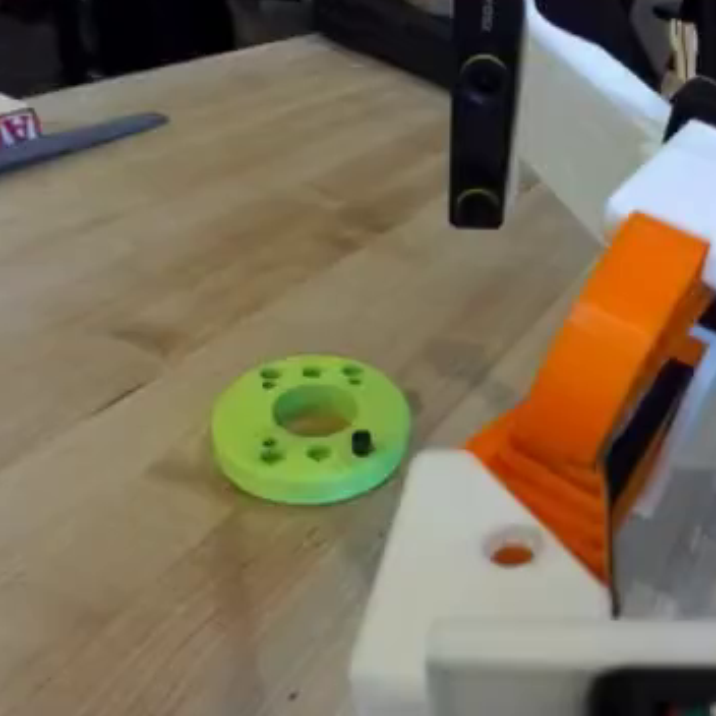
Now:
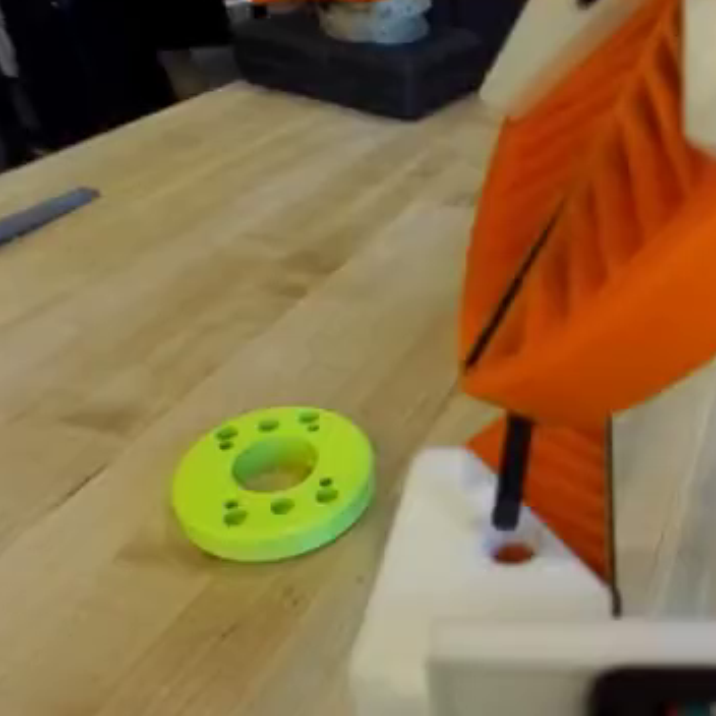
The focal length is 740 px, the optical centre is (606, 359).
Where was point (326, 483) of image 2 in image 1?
[363, 436]
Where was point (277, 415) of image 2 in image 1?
[322, 363]
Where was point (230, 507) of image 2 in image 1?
[267, 445]
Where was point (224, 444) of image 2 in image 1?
[267, 383]
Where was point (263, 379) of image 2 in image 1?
[307, 324]
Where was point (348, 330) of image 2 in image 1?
[395, 290]
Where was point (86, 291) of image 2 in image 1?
[144, 212]
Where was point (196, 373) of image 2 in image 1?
[243, 308]
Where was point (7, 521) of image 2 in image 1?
[46, 421]
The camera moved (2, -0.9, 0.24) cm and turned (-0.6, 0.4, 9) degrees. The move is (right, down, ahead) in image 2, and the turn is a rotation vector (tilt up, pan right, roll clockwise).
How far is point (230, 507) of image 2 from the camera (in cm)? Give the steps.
In image 1: (267, 445)
Lens distortion: small
With the camera's turn undone = (267, 445) rotated by (0.6, -0.4, -9) degrees = (278, 490)
Shift in x = 278 − 230 = 48 px
Pixels from centre = 278 − 606 = -328 px
Depth = (focal length × move right − pixels from centre × move ahead) ÷ shift = (740 × 2 − (-328) × 0.24) ÷ 48 = (1480 − (-78.72)) ÷ 48 = 1558.72 ÷ 48 = 32.5 cm
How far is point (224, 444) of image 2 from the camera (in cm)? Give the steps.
In image 1: (267, 383)
Lens distortion: small
With the camera's turn undone = (267, 383) rotated by (0.6, -0.4, -9) degrees = (268, 429)
Shift in x = 268 − 224 = 44 px
Pixels from centre = 268 − 606 = -338 px
Depth = (focal length × move right − pixels from centre × move ahead) ÷ shift = (740 × 2 − (-338) × 0.24) ÷ 44 = (1480 − (-81.12)) ÷ 44 = 1561.12 ÷ 44 = 35.5 cm
